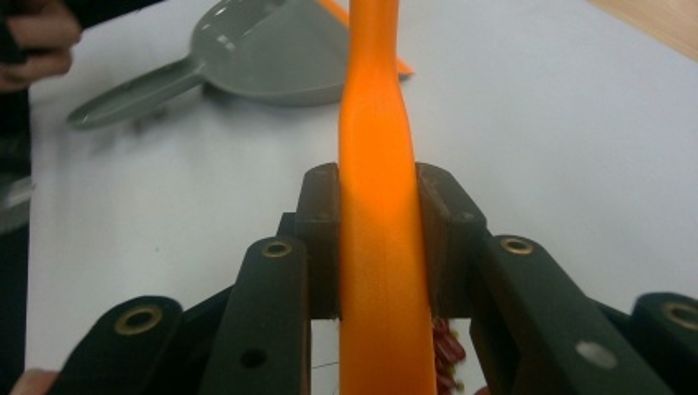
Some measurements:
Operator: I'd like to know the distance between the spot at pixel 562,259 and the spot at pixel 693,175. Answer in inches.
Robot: About 4.1 inches.
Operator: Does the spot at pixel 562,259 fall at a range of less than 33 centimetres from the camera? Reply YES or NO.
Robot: YES.
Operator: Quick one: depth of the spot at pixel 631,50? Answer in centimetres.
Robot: The spot at pixel 631,50 sits about 28.3 centimetres away.
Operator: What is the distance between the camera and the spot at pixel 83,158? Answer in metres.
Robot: Its depth is about 0.296 metres.
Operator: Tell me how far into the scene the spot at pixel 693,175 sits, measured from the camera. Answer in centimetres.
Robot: It's 22.1 centimetres away.
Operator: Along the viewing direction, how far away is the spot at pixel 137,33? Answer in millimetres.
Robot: Maybe 384 millimetres.
